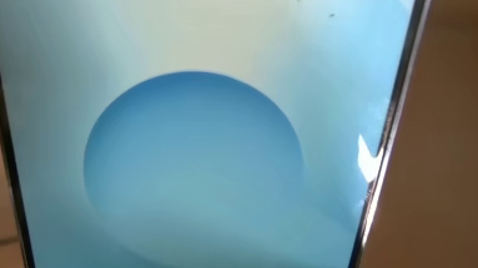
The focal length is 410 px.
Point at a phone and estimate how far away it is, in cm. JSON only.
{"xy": [202, 43], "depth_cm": 6.8}
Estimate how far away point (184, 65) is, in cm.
6.9
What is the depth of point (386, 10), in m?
0.064
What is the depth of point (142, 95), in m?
0.071
